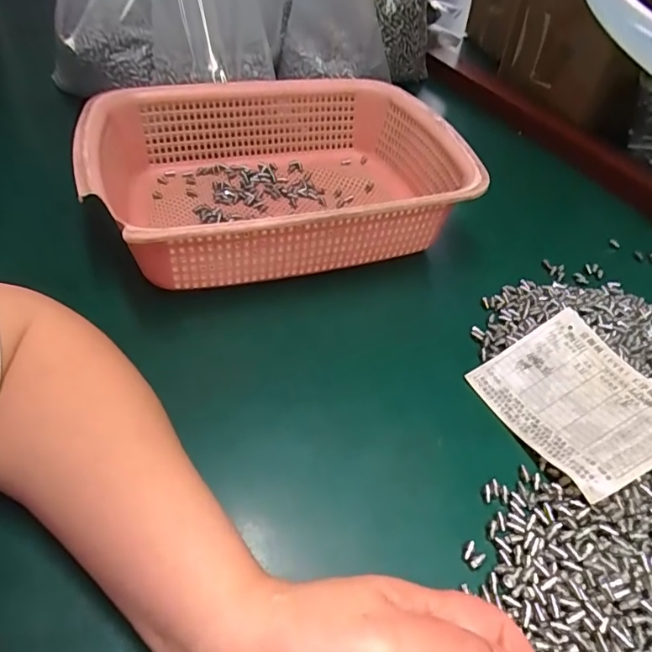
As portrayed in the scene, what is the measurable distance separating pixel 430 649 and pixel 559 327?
23.6cm

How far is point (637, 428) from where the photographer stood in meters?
0.287

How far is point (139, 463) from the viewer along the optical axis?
21.8 centimetres

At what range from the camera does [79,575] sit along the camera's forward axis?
233 millimetres

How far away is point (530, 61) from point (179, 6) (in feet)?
1.358

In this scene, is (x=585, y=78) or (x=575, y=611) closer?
(x=575, y=611)

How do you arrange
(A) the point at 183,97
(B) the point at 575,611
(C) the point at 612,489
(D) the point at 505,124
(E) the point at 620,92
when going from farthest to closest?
(D) the point at 505,124 → (E) the point at 620,92 → (A) the point at 183,97 → (C) the point at 612,489 → (B) the point at 575,611

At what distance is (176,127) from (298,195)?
13.3 cm

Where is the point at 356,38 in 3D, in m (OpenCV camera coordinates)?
(0.033, -0.309, 0.530)

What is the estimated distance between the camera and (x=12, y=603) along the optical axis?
225 millimetres

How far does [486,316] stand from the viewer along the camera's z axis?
380 millimetres

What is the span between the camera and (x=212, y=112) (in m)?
0.471

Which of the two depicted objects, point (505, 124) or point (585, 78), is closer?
point (585, 78)

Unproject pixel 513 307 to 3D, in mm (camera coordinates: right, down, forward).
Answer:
(146, -14, 384)

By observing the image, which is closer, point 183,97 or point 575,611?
point 575,611

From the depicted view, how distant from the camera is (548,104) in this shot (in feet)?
1.993

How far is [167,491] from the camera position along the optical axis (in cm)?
21.4

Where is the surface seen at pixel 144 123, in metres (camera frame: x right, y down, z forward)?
(-0.169, -0.189, 0.461)

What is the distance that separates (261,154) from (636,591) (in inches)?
18.13

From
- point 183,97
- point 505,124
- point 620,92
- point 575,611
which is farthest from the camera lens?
point 505,124

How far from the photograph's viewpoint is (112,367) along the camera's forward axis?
0.821 ft

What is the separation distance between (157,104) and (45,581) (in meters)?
0.396

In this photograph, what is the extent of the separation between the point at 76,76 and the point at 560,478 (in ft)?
2.186
